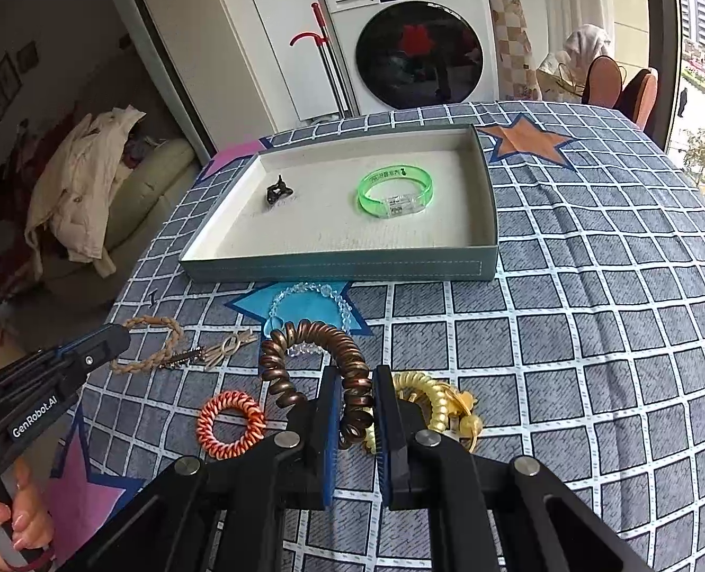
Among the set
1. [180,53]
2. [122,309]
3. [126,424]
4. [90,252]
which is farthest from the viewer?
[90,252]

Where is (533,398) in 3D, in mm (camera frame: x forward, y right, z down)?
(166, 109, 67)

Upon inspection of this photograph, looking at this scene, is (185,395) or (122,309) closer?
(185,395)

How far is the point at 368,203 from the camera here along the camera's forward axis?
0.985 feet

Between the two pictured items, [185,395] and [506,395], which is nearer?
[506,395]

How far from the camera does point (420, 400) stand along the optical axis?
0.187 m

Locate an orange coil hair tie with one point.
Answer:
[230, 426]

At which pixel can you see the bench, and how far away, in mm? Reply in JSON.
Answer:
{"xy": [601, 304], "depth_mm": 186}

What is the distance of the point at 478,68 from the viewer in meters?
1.002

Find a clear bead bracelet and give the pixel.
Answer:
[310,299]

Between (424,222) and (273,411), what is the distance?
0.200 m

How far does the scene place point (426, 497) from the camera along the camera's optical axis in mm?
61

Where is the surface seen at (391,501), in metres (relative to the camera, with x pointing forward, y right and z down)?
(0.061, 0.009, 0.048)

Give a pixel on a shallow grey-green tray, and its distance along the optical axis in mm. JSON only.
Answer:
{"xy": [341, 268], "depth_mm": 250}

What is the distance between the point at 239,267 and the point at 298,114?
4.124 ft

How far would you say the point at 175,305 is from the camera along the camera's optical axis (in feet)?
1.005

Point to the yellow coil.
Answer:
(426,399)

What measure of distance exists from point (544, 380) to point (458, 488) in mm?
152

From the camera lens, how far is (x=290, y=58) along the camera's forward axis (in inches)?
42.26

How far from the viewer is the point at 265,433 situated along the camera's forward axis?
197 mm

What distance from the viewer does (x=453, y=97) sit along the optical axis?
3.665ft

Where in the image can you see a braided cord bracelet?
(161, 344)

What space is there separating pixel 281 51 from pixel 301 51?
0.083 metres
